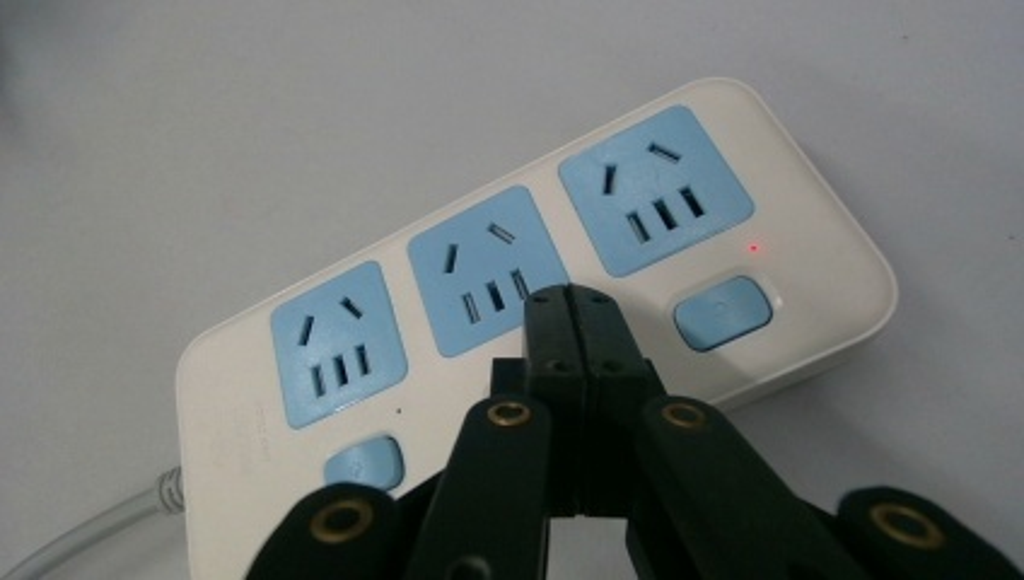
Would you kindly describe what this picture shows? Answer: A black robotic gripper is positioned over a white power strip with blue socket panels and blue switches, which lies on a plain grey surface with its cable leading off to the left.
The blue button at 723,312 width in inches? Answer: About 0.4 inches
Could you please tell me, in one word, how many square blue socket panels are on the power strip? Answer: Three
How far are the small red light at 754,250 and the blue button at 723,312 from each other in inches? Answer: About 0.6 inches
